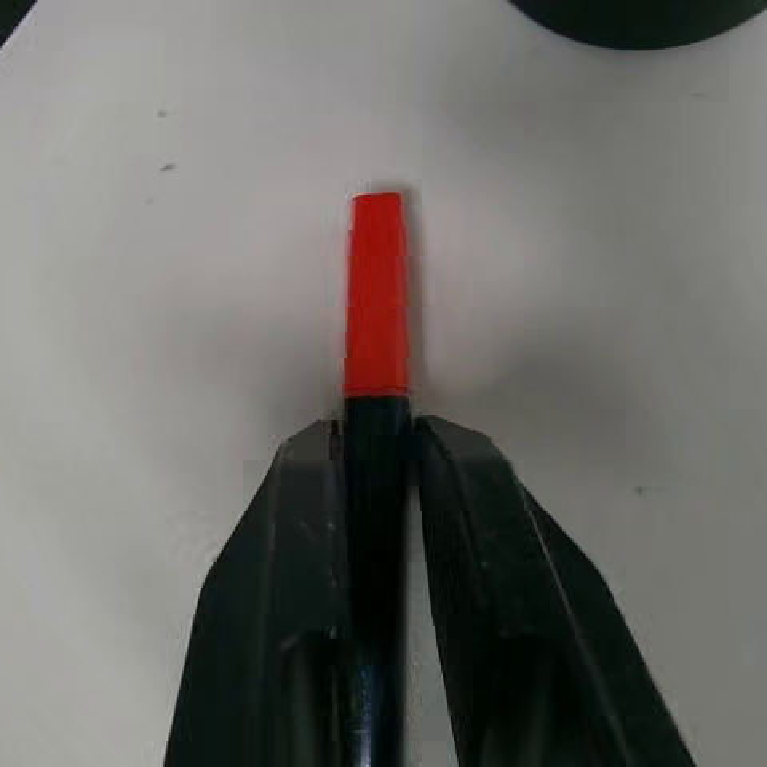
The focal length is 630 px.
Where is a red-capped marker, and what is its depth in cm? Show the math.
Pixel: (377, 296)
Endpoints: (377, 192), (377, 397)
Size in pixels = 397 - 192 = 205 px
Real size ≈ 3.5 cm
Depth = focal length * real size / size in pixels = 630 * 3.5 / 205 = 10.8 cm
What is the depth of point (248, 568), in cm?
6.6
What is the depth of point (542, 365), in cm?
10.1
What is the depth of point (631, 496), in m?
0.097
